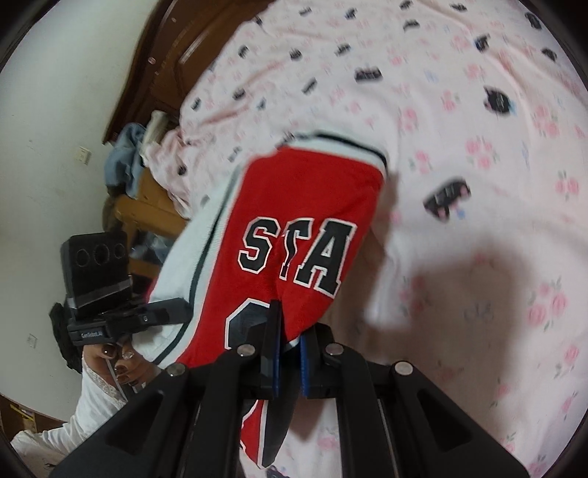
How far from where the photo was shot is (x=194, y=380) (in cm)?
6.6

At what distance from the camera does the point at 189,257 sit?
15.5 centimetres

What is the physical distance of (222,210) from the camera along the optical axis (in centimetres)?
15.2

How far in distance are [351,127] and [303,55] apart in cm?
31.8

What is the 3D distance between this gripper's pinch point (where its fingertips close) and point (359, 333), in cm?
5.1

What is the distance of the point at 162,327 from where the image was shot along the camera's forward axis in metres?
0.164

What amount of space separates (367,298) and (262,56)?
1.729 ft

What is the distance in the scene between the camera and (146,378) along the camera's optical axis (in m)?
0.203

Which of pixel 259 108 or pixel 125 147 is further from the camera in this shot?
pixel 125 147

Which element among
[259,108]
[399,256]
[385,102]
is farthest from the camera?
[259,108]

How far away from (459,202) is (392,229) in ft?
0.163

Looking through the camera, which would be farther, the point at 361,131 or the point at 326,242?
the point at 361,131

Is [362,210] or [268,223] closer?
[362,210]

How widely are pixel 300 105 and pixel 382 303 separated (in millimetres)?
285

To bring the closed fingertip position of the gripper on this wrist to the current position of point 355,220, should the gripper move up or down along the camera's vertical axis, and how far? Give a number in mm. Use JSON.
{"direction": "up", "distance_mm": 49}

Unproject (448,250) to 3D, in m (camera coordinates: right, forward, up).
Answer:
(0.092, 0.106, -0.002)

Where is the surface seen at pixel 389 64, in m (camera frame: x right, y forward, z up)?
(0.112, 0.170, 0.201)

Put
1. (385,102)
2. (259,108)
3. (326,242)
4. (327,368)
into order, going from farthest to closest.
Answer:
(259,108)
(385,102)
(326,242)
(327,368)

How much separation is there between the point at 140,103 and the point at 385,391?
114.2cm

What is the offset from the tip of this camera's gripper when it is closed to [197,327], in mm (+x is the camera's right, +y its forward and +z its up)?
(-66, 17, -22)

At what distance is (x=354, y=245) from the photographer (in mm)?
103

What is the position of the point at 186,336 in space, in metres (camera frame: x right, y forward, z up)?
(-0.079, 0.154, -0.070)

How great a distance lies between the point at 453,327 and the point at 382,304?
5.0 cm

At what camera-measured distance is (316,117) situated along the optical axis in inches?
9.53

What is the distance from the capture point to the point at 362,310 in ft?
0.464

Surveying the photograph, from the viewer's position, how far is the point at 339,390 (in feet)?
0.211

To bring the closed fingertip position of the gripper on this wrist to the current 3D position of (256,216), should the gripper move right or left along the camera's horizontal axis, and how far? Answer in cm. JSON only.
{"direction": "left", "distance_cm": 2.1}
